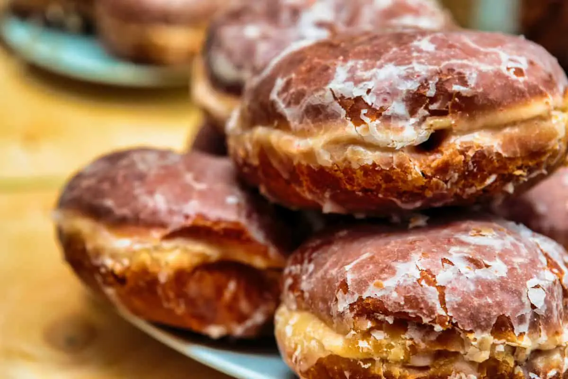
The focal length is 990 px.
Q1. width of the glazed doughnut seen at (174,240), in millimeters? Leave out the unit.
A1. 83

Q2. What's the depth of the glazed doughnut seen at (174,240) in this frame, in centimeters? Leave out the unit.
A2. 34.3

